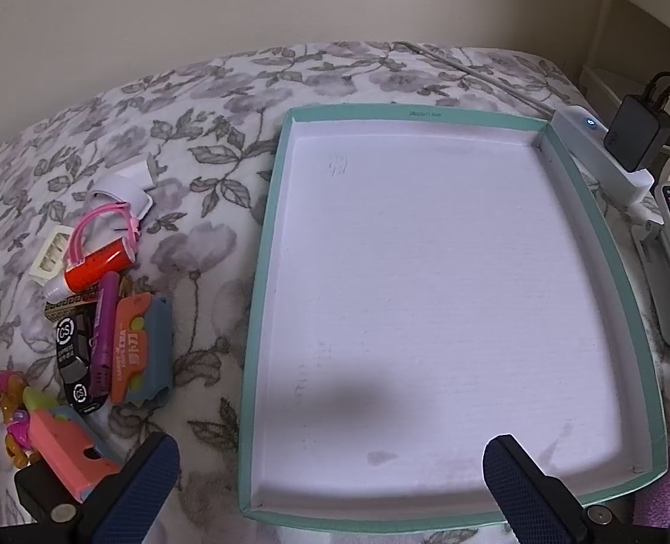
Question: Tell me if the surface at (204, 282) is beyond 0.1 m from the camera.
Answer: yes

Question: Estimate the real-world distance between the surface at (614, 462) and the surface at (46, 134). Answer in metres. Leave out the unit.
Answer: 0.764

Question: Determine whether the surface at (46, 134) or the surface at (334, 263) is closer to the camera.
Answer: surface at (334, 263)

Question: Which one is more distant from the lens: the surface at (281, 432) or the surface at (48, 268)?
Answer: surface at (48, 268)

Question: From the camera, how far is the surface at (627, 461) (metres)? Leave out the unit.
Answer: 0.145

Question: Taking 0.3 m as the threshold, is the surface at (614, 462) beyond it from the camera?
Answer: no

